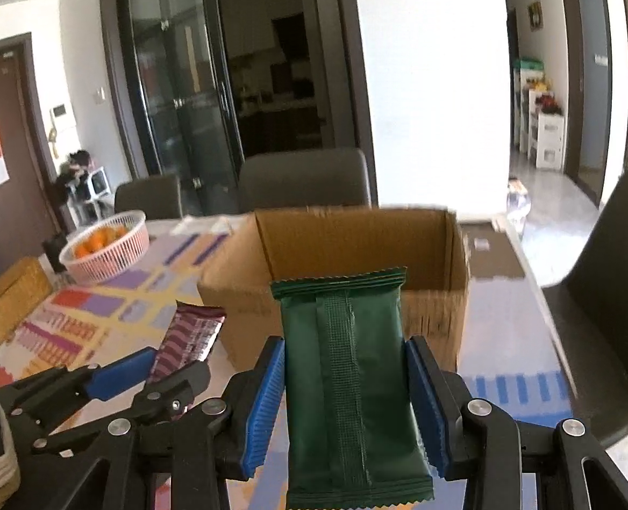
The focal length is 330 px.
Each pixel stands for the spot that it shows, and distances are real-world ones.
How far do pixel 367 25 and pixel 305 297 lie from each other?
1369 millimetres

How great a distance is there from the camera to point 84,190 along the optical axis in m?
1.86

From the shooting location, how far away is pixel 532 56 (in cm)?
290.1

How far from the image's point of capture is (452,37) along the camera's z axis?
1.02m

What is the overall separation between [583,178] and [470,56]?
8.201 ft

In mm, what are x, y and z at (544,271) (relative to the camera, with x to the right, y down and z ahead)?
(1266, 94, 1507)

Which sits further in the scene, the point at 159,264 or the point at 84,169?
the point at 84,169

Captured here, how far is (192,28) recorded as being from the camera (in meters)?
1.40

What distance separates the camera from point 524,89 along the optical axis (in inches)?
113.66

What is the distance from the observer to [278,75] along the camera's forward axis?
9.179ft

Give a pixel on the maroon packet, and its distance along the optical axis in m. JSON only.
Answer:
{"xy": [191, 337], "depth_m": 0.186}

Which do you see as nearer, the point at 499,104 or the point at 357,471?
the point at 357,471

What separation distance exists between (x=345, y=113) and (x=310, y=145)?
1.74m

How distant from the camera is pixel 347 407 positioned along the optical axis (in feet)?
0.33

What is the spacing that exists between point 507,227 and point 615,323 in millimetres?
336

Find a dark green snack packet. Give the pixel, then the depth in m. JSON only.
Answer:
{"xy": [352, 390], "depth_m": 0.102}

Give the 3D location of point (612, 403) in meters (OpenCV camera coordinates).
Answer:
(0.553, 0.287, 0.384)

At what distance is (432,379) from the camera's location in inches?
3.33

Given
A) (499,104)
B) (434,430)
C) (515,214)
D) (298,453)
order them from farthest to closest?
1. (515,214)
2. (499,104)
3. (298,453)
4. (434,430)
